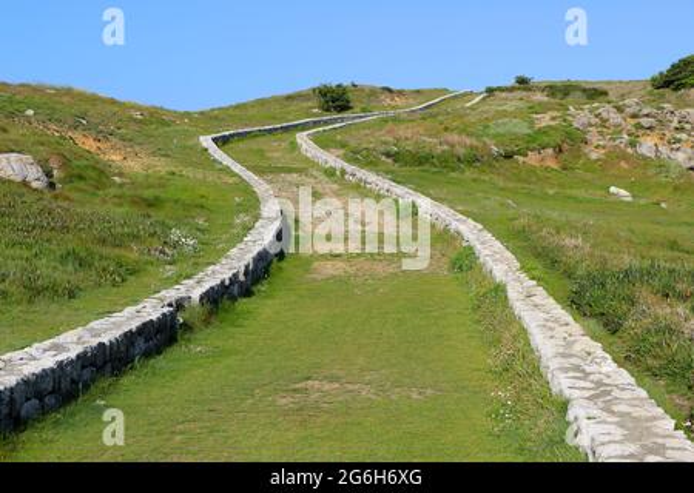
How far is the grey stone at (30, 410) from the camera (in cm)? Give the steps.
Opposite edges: (31, 399), (31, 420)
Physical span ≈ 22.5 cm
Span in pixels = 420 - 399 = 21 px
Focal length ≈ 820 px
Depth = focal length · physical span / span in pixels = 820 · 22.5 / 21 = 878.6 cm
